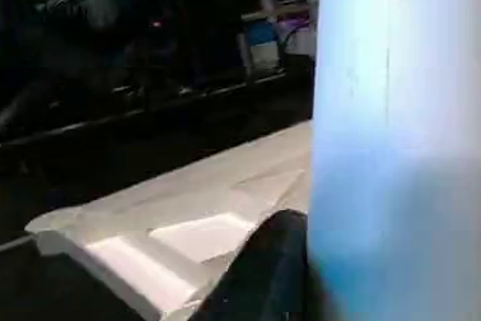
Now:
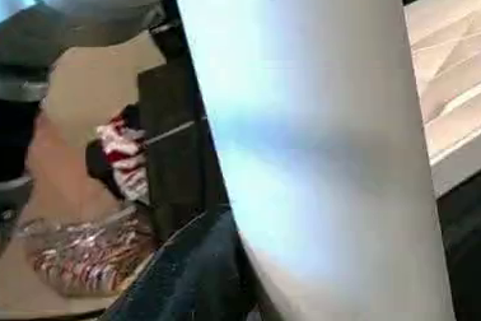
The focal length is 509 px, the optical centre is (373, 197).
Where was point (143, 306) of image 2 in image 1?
on the gripper
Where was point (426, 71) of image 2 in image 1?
[273, 198]
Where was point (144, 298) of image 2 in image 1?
on the gripper
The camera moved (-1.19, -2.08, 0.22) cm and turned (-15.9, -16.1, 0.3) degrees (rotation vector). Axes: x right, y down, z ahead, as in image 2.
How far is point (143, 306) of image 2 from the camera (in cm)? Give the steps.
In image 1: it moves with the camera, so can't triangulate
Depth ≈ 7.0 cm
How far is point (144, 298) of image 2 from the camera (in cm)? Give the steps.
In image 1: it moves with the camera, so can't triangulate
Depth ≈ 7.1 cm
